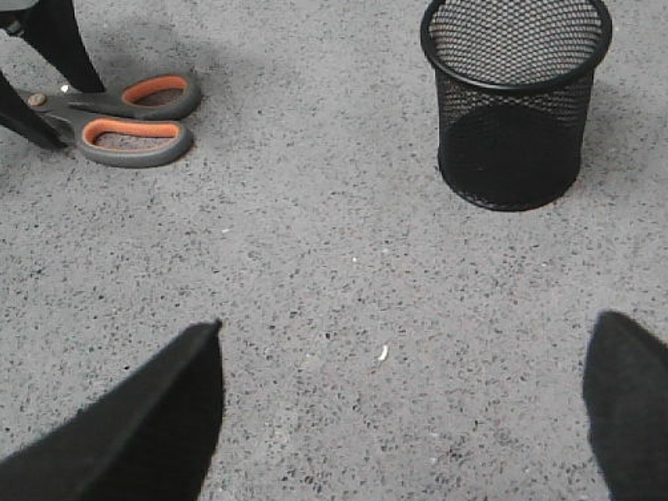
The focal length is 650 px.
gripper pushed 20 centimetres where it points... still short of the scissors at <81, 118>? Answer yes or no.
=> yes
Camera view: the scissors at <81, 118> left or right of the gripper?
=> left
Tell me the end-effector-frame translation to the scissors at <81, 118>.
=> 20.4 centimetres to the left; 3.5 centimetres down; 31.2 centimetres forward
